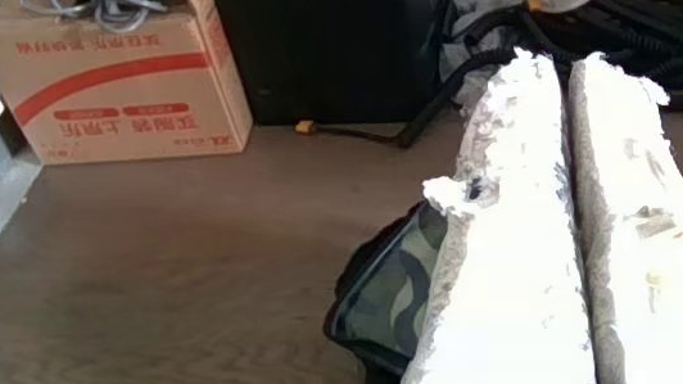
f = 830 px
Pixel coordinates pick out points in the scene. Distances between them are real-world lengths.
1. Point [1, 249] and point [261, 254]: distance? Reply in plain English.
Straight line: 0.366 m.
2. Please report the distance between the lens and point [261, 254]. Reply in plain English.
The depth is 1.079 m.
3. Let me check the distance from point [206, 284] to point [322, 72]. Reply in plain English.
I get 0.327 m.
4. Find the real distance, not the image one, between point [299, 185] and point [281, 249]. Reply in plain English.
They're about 0.118 m apart.
